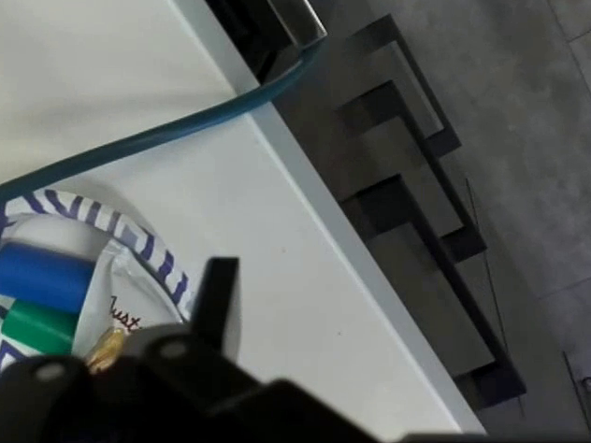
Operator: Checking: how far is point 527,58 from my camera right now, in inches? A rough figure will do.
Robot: around 46 inches
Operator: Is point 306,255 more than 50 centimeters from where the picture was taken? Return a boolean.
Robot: false
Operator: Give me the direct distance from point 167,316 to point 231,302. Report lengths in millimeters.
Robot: around 223 millimeters
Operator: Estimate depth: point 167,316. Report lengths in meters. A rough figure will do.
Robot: around 0.35 meters
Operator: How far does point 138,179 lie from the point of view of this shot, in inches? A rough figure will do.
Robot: around 14 inches
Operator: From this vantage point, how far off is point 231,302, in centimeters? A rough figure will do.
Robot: around 14 centimeters
